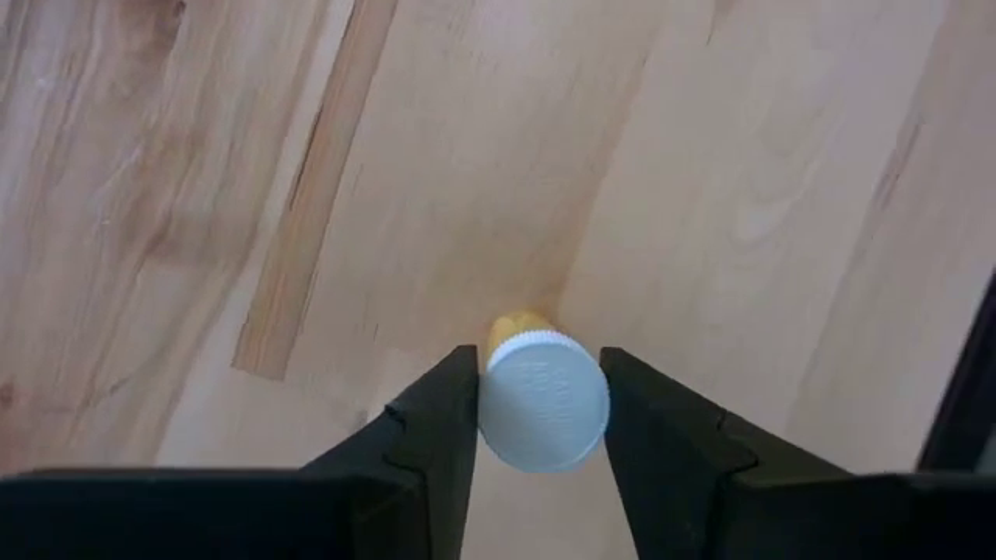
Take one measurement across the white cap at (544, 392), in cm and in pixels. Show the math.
Actual size ≈ 2.6 cm
Opposite edges: (544, 330), (544, 472)
Size in the image = 472 - 330 = 142 px
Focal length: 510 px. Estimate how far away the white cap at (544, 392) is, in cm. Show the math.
Distance from the camera = focal length · actual size / size in the image = 510 · 2.6 / 142 = 9.3 cm
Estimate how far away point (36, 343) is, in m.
0.146
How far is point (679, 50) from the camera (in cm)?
15.9
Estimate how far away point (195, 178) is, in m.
0.147
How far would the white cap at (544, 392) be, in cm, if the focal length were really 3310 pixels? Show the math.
Distance from the camera = focal length · actual size / size in the image = 3310 · 2.6 / 142 = 60.6 cm
